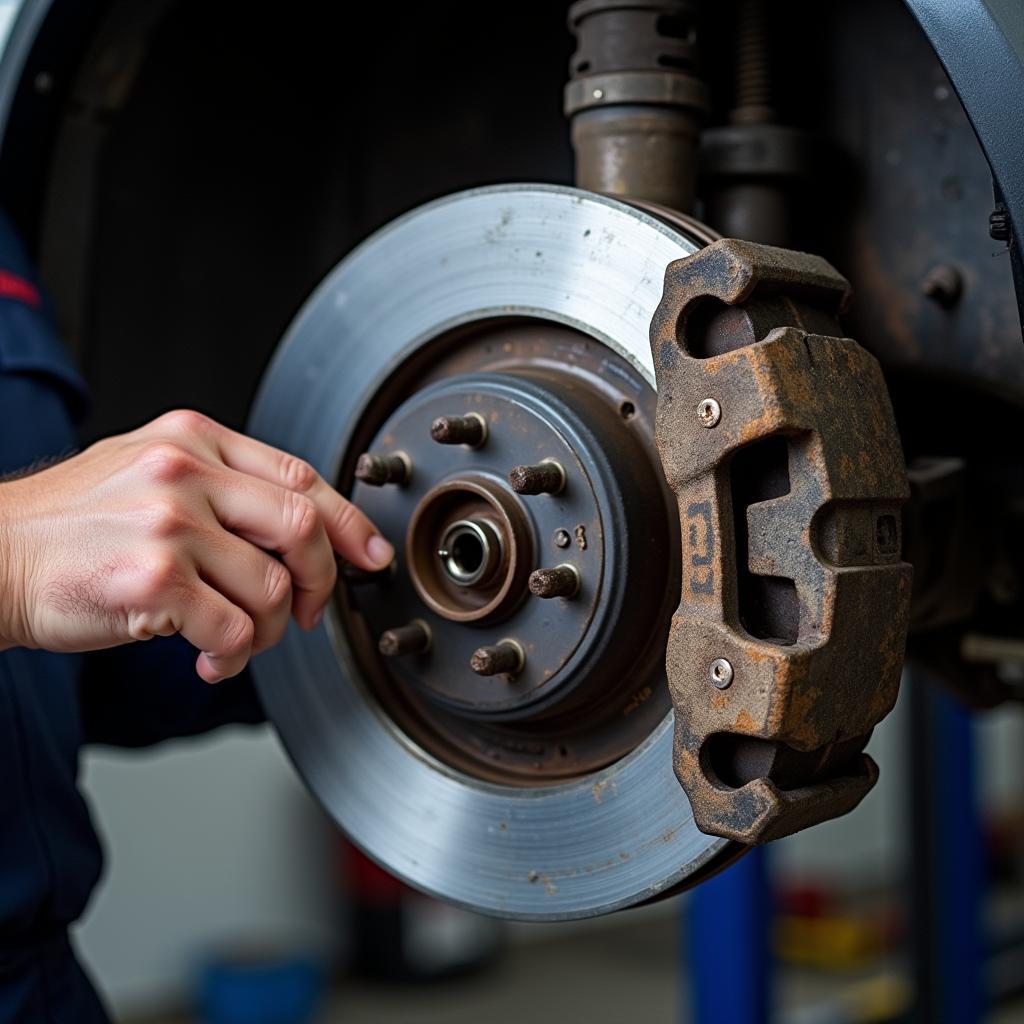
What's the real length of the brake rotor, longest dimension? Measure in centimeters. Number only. 33.1
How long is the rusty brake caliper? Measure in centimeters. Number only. 23.3
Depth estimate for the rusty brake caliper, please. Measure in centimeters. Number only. 78.4
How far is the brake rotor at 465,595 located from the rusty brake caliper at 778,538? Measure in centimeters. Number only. 17.3
